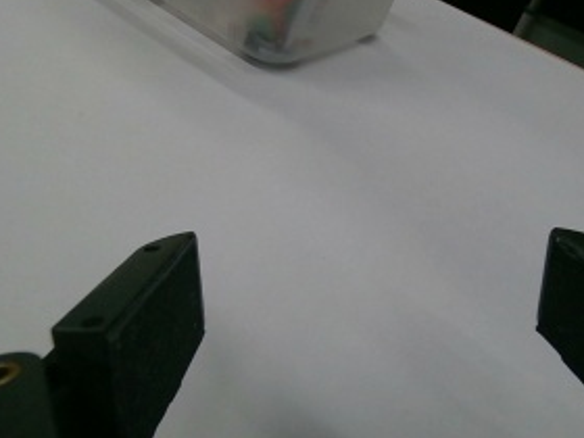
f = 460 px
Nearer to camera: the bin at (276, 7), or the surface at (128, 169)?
The surface at (128, 169)

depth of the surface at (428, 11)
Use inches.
15.8 inches

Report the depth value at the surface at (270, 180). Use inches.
8.0 inches

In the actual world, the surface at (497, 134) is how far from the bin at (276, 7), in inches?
5.9 inches

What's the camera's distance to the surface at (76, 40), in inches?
10.1 inches

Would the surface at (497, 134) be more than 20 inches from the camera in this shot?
No

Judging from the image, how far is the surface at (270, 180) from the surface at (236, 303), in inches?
2.6 inches

